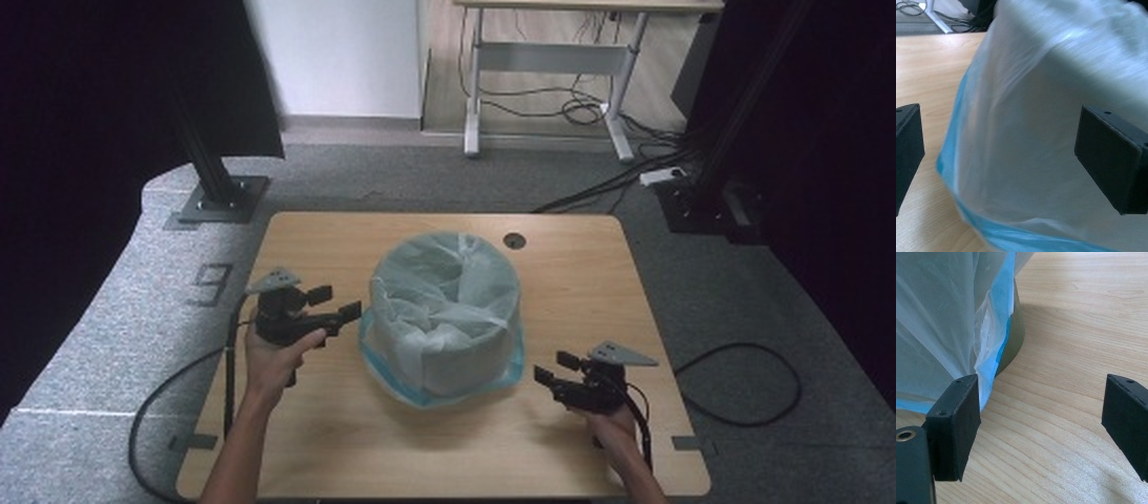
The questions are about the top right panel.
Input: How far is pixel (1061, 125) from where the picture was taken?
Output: 14.0 centimetres
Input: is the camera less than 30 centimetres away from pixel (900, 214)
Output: Yes
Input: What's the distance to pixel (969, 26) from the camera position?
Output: 198.2 centimetres
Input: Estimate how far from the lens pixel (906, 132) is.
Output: 8.2 centimetres
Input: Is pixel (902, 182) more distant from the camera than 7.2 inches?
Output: No
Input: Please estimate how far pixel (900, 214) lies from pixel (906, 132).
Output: 17.3 centimetres
